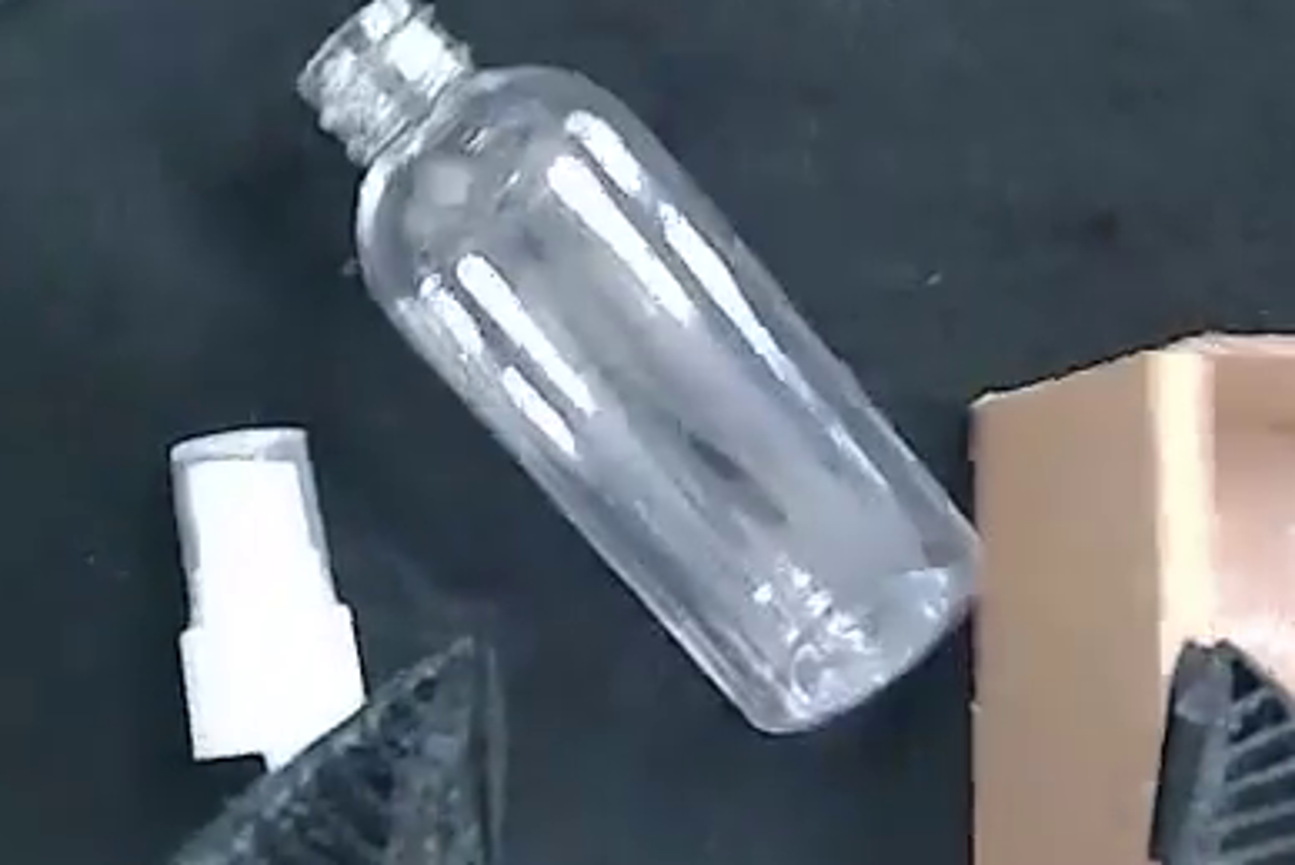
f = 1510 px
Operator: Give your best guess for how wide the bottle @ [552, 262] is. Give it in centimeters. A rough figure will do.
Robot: 4 cm
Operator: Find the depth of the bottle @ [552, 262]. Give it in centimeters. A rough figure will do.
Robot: 20 cm
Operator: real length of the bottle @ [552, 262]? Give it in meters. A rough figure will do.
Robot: 0.11 m
